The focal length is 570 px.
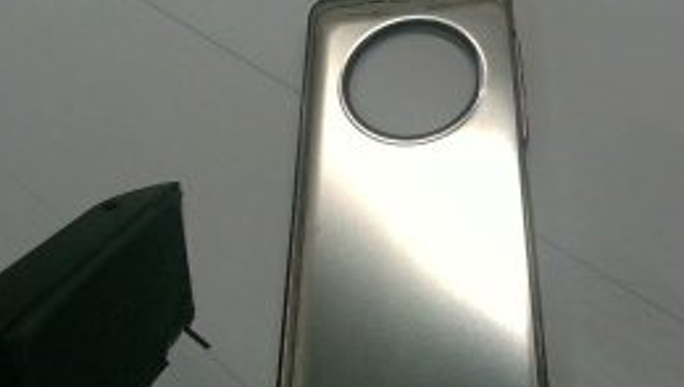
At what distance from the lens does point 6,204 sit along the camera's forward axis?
245mm

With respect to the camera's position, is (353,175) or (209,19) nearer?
(353,175)

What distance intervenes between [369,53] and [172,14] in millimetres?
97

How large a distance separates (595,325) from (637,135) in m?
0.068

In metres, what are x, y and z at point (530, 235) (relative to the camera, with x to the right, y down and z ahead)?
(0.062, 0.014, 0.183)

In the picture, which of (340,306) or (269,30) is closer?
(340,306)

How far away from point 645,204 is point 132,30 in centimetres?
22.5

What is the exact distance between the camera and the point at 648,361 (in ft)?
0.521

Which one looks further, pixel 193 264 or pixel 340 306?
pixel 193 264

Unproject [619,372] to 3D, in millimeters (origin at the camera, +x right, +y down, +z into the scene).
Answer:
(82, 53, 160)

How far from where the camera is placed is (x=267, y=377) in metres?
0.189

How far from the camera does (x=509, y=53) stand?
21.2 centimetres

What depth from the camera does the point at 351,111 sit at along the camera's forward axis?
0.219 meters

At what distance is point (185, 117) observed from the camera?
23.9 centimetres

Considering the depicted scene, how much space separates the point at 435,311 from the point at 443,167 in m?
0.051

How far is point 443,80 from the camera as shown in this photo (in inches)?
8.48

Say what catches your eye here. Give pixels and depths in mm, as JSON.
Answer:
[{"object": "phone case", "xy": [416, 240], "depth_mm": 193}]

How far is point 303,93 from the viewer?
0.228 metres
